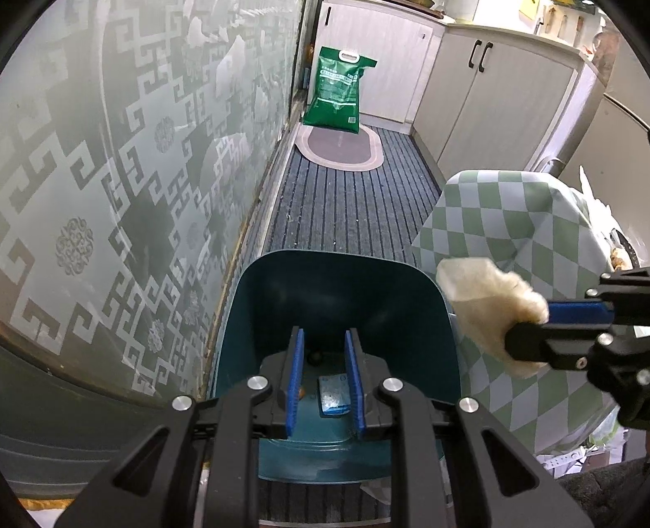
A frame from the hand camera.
Need depth of pixel (473,141) from the camera. -> The image puts pixel (473,141) at a depth of 66.7 cm.
Give me the range from the camera to pixel (214,90). -> Pixel (214,90) lies at roughly 20.1 cm from the camera.
So how far away from us is pixel (254,58) in this picture? -> Relative to the camera, pixel (254,58) sits at a depth of 28.1 cm.
depth of pixel (499,140) -> The distance between the lens and pixel (499,140) is 53.5 cm.
Say the depth of pixel (400,422). -> Pixel (400,422) appears at a camera distance of 6.0 cm.
Please give distance of pixel (230,349) from pixel (115,272). -> The distance separating pixel (230,349) and pixel (115,272) is roughly 12.9 cm.
Based on this photo, what's the distance between pixel (214,90) and pixel (473,141)? -> The distance separating pixel (214,90) and pixel (473,141) is roughly 79.9 cm.
Which is nearest the camera out of pixel (115,272) and pixel (230,349)? -> Of pixel (115,272) and pixel (230,349), the lower depth value goes to pixel (115,272).
